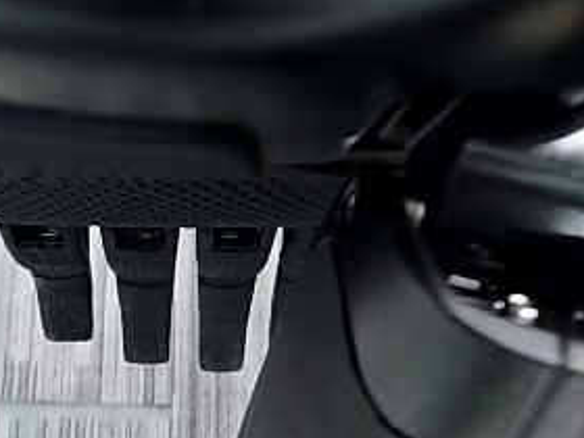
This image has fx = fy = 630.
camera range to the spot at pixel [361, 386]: 6.2 cm.
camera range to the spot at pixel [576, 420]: 5.8 cm.
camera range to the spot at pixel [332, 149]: 6.5 cm.
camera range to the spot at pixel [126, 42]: 5.2 cm.
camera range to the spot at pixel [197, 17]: 5.2 cm.
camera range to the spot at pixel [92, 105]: 5.6 cm.
